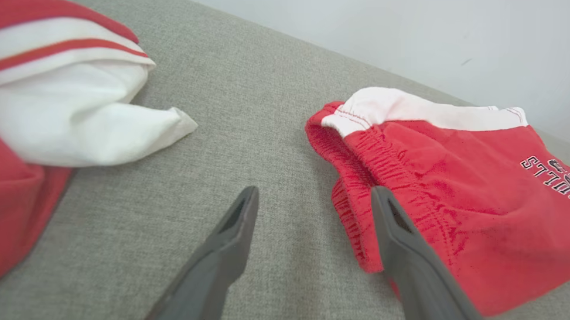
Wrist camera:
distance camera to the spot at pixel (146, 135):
0.123 meters
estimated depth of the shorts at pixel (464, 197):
0.132 meters
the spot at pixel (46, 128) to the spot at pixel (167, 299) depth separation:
0.039 meters
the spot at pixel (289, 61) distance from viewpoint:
0.244 meters
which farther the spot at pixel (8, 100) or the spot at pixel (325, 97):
the spot at pixel (325, 97)
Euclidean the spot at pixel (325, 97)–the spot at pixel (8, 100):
0.174 meters
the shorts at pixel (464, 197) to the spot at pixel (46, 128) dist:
0.173 meters
